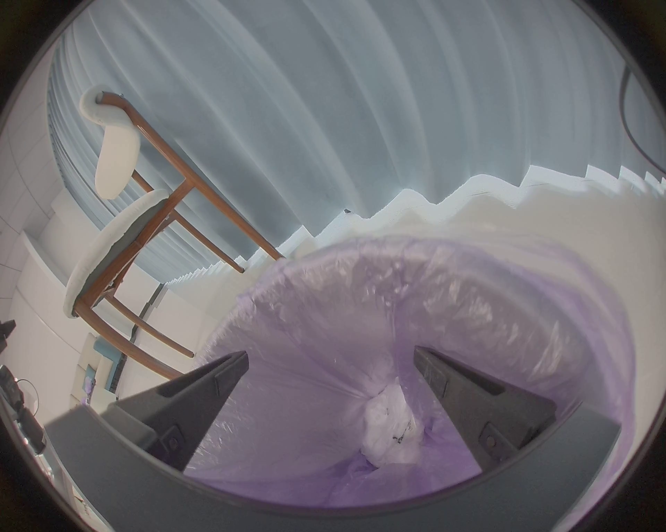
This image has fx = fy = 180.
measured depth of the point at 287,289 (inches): 5
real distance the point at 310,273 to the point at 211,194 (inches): 17
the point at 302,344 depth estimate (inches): 6
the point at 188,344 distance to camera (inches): 26
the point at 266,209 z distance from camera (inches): 24
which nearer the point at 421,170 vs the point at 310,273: point at 310,273
